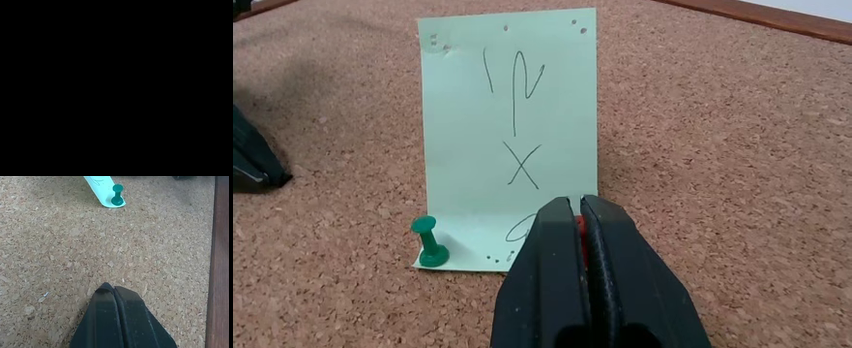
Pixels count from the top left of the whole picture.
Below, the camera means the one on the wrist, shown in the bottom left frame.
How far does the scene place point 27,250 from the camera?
4.21 inches

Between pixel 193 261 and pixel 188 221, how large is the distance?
0.037 metres

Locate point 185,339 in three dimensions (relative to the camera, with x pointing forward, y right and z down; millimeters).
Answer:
(102, 32, 36)

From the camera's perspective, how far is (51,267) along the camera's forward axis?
0.105m

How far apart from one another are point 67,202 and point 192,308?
0.095 m

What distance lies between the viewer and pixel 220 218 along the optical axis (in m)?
0.172

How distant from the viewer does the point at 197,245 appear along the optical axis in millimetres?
146

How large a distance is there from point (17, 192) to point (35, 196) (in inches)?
0.43

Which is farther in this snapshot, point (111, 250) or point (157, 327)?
point (111, 250)

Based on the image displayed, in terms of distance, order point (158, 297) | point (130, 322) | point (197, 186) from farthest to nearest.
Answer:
point (197, 186) > point (158, 297) > point (130, 322)

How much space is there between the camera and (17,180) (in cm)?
13.8

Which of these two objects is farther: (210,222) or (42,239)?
(210,222)

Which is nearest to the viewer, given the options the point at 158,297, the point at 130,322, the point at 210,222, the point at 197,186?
the point at 130,322

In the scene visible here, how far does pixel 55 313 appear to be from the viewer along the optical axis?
3.60 inches

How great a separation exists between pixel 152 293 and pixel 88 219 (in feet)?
0.191

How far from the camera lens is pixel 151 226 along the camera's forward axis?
145mm

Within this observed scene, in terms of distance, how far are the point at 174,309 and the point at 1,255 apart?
0.088 metres

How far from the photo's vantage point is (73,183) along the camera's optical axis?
5.98 inches

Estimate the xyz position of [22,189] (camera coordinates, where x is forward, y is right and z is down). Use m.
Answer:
(0.134, -0.057, -0.045)

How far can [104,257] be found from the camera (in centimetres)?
11.8

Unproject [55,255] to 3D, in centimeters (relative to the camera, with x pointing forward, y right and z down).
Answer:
(11.0, -3.0, -0.3)

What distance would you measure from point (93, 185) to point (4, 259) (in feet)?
0.275

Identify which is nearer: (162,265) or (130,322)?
(130,322)
